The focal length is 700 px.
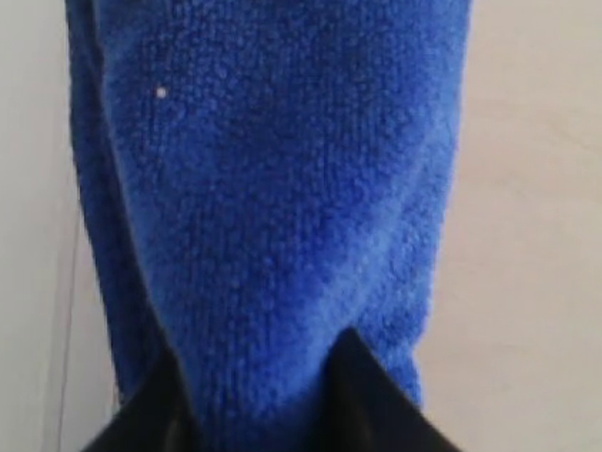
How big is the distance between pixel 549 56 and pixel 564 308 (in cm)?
6.4

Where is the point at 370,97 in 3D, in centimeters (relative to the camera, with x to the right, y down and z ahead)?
(0.9, -1.8, 9.7)

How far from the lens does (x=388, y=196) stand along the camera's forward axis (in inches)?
3.89

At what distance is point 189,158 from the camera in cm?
9.2

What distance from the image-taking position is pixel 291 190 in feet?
0.300

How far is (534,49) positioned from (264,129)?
0.117 m

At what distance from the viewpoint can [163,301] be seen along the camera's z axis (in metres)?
0.093

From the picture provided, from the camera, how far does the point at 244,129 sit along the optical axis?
0.093 meters

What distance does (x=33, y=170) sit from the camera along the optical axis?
0.166 meters

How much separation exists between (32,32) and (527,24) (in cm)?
12.6

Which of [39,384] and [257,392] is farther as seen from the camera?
[39,384]

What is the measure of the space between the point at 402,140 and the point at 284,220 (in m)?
0.021

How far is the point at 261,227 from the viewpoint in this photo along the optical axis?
90mm

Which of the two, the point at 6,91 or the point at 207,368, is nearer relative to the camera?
the point at 207,368

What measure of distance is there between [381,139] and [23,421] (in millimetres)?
113

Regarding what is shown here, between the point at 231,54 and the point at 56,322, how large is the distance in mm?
95

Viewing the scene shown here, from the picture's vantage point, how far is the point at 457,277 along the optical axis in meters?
0.177

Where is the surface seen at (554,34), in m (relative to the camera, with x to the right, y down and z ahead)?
(0.065, -0.050, 0.186)

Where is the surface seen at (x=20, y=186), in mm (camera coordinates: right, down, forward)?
(-67, -10, 165)

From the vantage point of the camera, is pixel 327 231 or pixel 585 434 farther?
pixel 585 434

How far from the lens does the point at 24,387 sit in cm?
16.2
